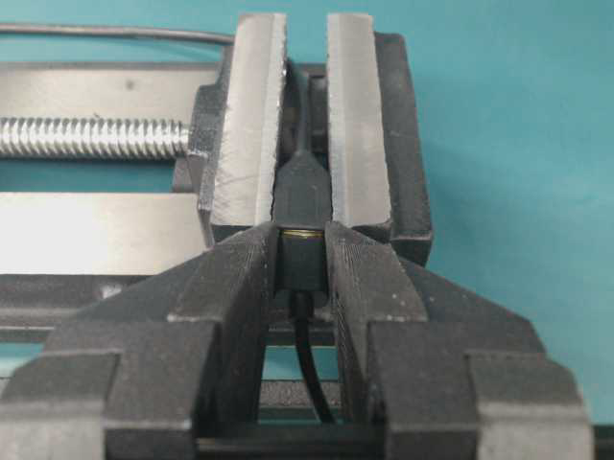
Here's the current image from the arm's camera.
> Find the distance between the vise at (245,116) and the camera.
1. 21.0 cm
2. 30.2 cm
1.
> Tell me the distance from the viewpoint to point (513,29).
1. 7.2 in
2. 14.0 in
2.
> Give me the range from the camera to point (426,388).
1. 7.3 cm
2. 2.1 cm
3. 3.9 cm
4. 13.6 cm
1.
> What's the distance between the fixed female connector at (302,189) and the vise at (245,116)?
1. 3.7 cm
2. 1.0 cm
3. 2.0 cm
1.
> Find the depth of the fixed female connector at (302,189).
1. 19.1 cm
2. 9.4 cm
1.
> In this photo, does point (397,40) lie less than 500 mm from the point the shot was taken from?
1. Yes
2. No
1.
